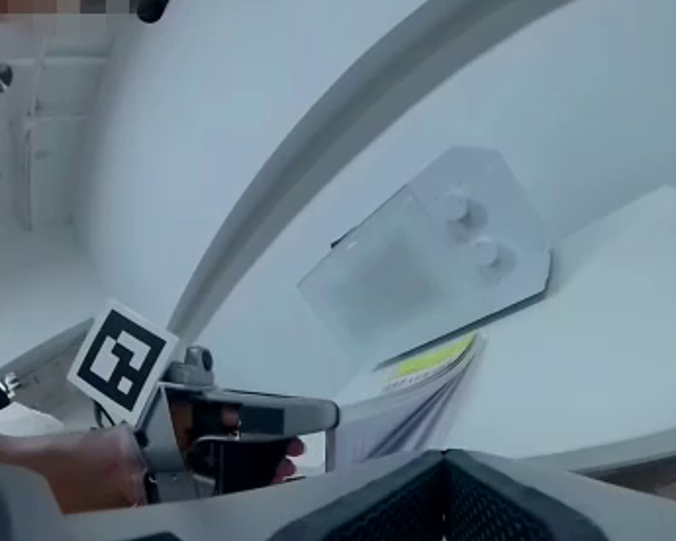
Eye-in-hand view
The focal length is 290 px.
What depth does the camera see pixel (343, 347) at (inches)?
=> ~26.0 inches
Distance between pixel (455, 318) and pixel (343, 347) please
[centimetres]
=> ~29.1 centimetres
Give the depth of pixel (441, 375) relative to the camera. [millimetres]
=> ~346 millimetres
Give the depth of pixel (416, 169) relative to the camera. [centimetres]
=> ~92.0 centimetres
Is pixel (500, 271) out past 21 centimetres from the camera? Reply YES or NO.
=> YES
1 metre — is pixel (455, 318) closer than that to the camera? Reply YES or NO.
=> YES
